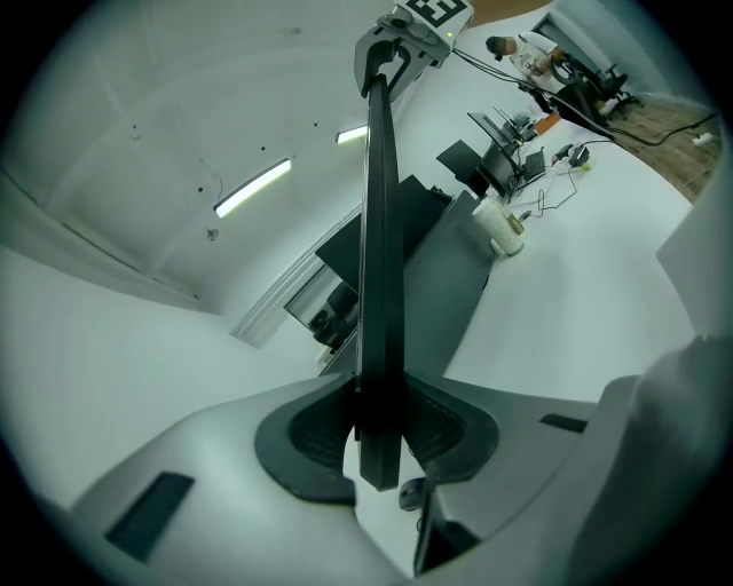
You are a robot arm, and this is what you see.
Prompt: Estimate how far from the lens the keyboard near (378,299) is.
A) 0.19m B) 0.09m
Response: B)

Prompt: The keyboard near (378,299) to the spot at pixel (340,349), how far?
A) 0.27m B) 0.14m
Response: A)

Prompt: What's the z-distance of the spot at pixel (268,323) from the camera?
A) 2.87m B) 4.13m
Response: A)

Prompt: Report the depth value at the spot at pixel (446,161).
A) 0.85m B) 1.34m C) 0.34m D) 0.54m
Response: A)

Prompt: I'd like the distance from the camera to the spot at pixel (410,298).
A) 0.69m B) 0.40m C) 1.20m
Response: B)

